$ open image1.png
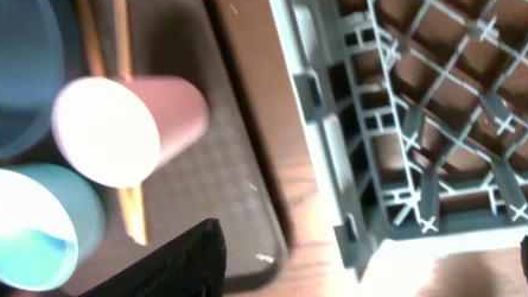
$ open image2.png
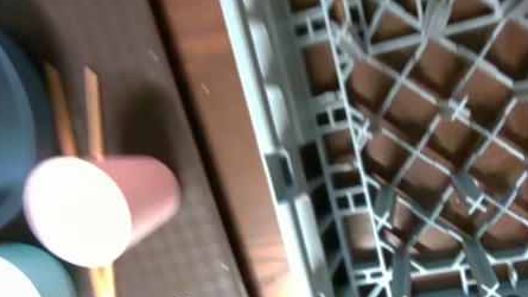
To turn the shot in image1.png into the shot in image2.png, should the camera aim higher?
yes

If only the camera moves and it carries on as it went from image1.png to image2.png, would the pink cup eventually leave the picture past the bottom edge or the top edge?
the bottom edge

